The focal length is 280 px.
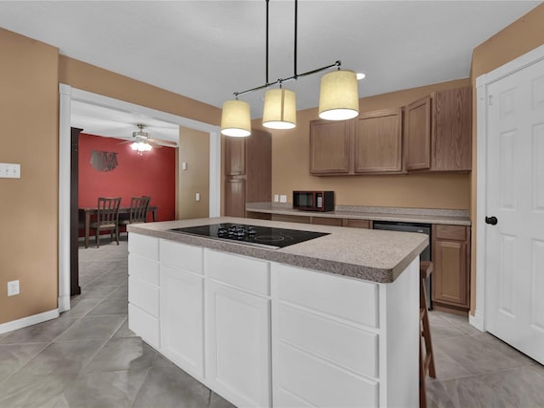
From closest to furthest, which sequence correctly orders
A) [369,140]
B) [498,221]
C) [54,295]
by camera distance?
[498,221]
[54,295]
[369,140]

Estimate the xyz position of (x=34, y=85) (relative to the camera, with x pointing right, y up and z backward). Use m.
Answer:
(-2.07, 1.03, -2.49)

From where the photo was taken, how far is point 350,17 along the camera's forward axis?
2.07 metres

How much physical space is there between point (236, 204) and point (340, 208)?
1571 millimetres

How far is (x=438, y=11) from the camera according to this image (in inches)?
78.8

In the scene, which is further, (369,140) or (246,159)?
(246,159)

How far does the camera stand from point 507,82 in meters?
2.13

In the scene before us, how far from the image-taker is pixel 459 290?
2.60 metres

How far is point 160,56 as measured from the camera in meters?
2.73

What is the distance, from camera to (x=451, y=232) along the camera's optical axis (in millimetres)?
2631

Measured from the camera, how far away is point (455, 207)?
316 cm

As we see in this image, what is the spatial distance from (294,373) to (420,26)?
8.38ft

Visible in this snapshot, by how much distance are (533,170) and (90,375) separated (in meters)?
3.25

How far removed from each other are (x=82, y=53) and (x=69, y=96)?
0.42 meters

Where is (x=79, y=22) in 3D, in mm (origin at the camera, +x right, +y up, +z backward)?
(-1490, 1411, -2205)

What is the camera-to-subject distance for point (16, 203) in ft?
7.91

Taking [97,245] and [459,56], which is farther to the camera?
[97,245]

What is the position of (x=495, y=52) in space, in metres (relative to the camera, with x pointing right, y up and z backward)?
(1.83, 1.24, -2.25)

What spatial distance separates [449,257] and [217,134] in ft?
11.4

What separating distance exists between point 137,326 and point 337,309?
171 cm

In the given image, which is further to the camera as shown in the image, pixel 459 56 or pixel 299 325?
pixel 459 56

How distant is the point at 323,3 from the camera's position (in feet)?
6.30

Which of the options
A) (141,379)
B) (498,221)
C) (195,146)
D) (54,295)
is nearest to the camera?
(141,379)
